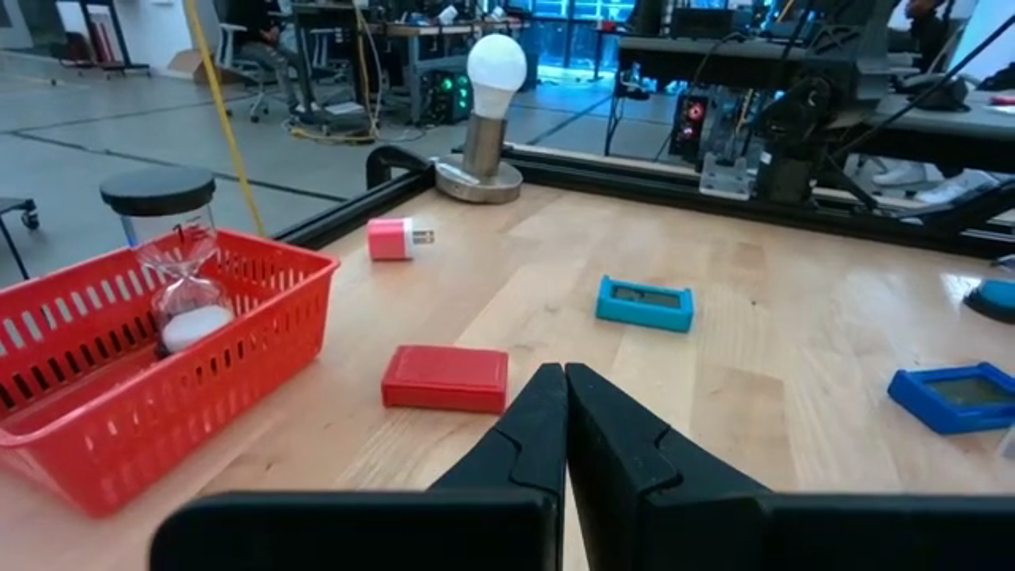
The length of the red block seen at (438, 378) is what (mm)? 60 millimeters
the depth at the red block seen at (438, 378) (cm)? 25.4 centimeters
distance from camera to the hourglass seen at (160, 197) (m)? 0.227 meters
